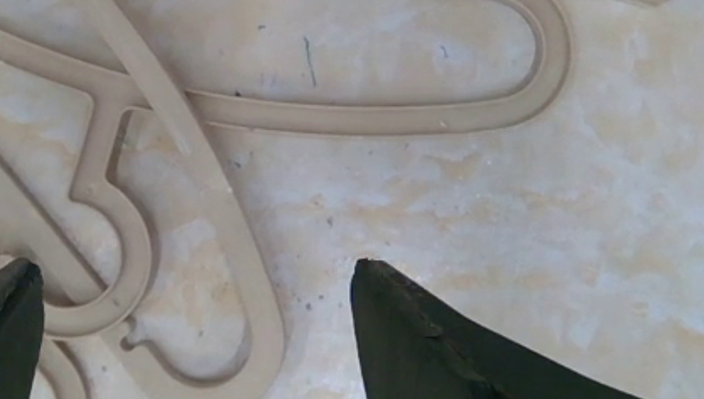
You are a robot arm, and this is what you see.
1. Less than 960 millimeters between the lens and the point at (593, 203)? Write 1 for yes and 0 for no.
1
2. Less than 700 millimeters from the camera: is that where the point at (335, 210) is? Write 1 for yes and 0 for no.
1
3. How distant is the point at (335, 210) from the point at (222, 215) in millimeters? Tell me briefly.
The point at (222, 215) and the point at (335, 210) are 56 millimeters apart.
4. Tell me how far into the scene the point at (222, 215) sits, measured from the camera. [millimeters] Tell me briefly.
The point at (222, 215) lies at roughly 347 millimeters from the camera.
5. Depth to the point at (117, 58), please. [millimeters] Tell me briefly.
The point at (117, 58) has a depth from the camera of 346 millimeters.
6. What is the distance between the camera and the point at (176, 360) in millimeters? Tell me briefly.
The distance between the lens and the point at (176, 360) is 352 millimeters.
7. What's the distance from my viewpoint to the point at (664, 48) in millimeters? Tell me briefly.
In this image, the depth of the point at (664, 48) is roughly 388 millimeters.
